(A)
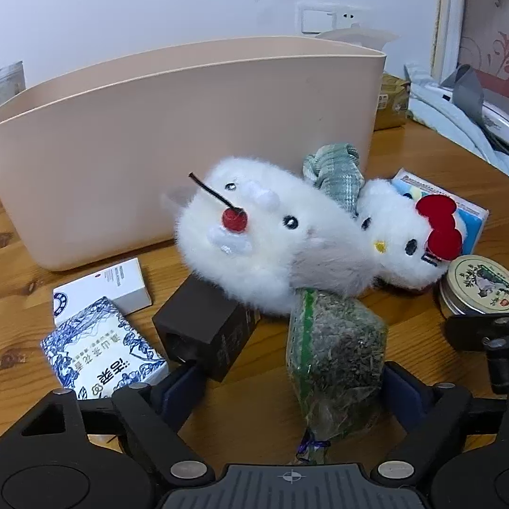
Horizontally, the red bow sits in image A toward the right.
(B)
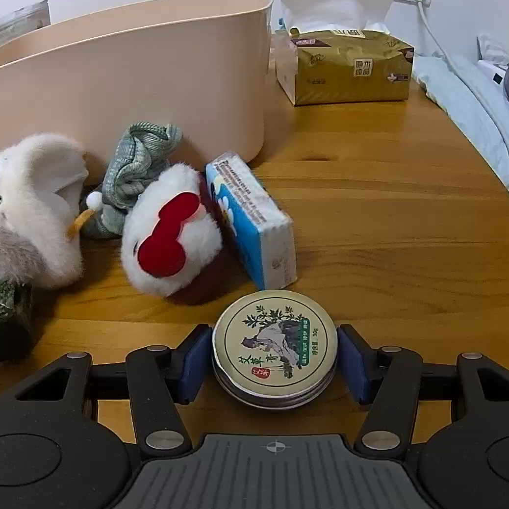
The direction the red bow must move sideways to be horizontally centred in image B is right.
